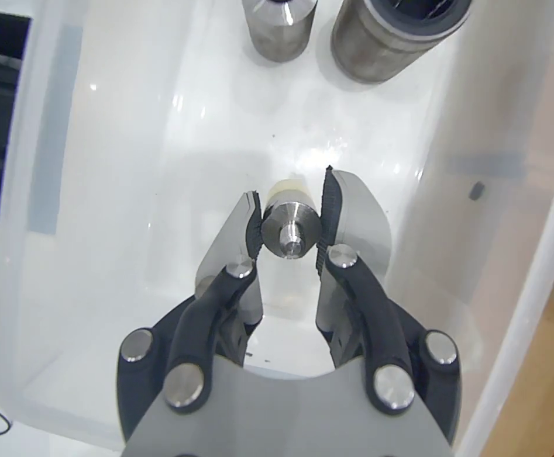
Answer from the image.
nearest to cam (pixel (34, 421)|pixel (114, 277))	pixel (34, 421)
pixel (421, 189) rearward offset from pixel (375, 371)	12.0 centimeters
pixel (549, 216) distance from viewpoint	9.1 centimeters
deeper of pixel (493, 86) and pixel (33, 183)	pixel (493, 86)
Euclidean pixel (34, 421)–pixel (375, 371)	14.0 centimeters
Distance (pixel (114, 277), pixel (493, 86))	24.7 centimeters
